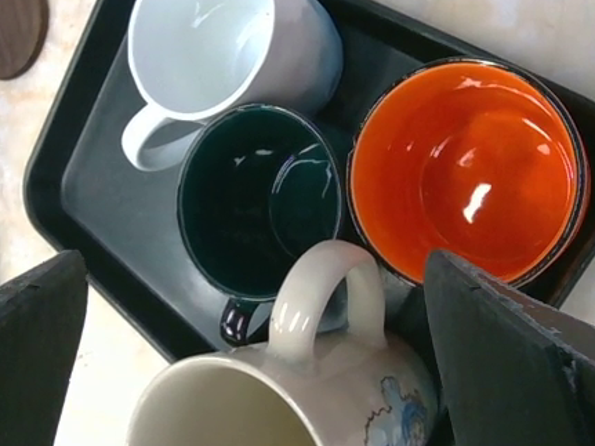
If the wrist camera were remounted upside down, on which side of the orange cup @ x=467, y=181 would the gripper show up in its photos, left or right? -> Right
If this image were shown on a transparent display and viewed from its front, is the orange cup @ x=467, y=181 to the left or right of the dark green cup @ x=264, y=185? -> Right
